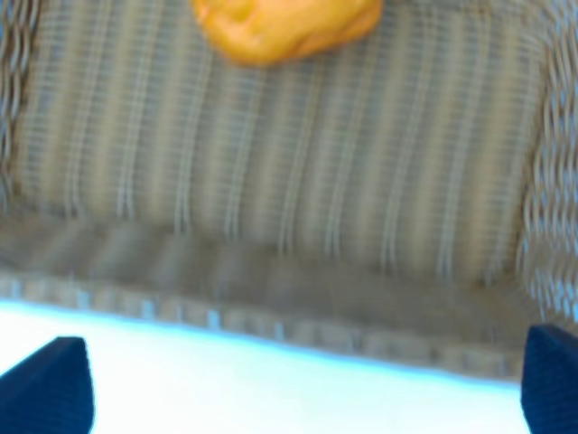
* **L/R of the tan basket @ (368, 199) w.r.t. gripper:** right
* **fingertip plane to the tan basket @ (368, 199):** 148 mm
